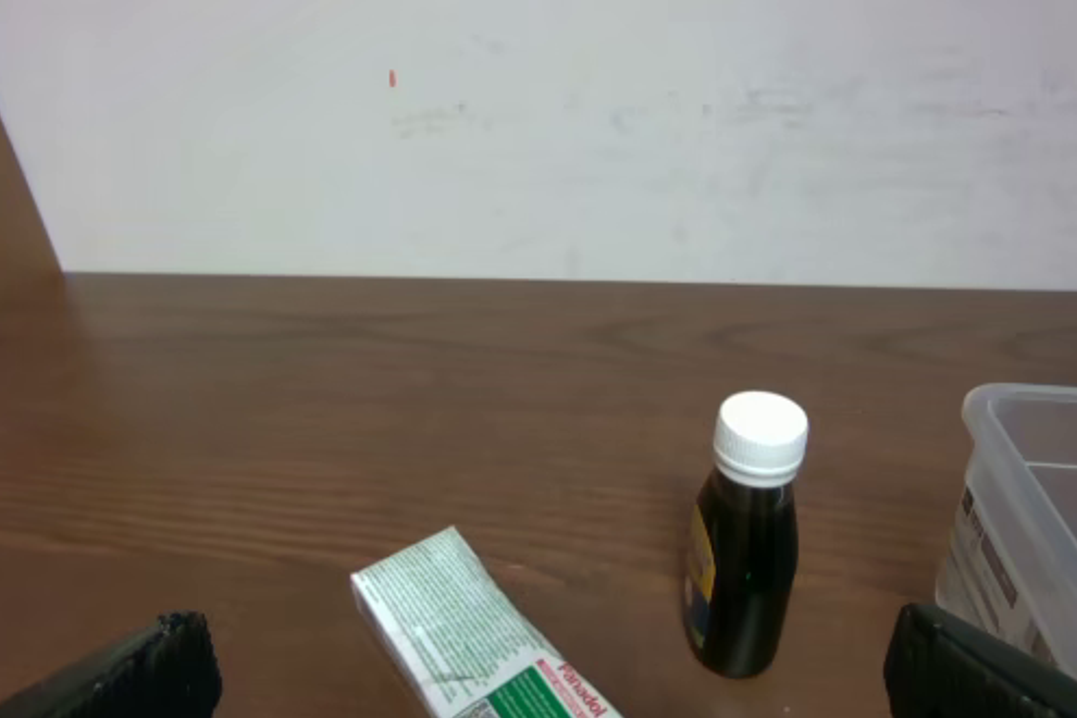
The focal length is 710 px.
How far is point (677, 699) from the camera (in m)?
0.269
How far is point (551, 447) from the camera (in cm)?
40.9
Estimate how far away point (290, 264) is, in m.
0.637
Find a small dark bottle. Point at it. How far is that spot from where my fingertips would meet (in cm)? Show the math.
Where the fingertips would meet: pixel (527, 643), depth ≈ 9.5 cm
Small dark bottle: pixel (743, 536), depth ≈ 24.2 cm
Forward = object depth - fingertip depth = 24.2 - 9.5 = 14.7 cm
Right of the fingertips ≈ 7.2 cm
Down from the fingertips ≈ 1.5 cm
Total distance = √(forward² + right² + down²) = √(14.7² + 7.2² + 1.5²) = 16.4 cm
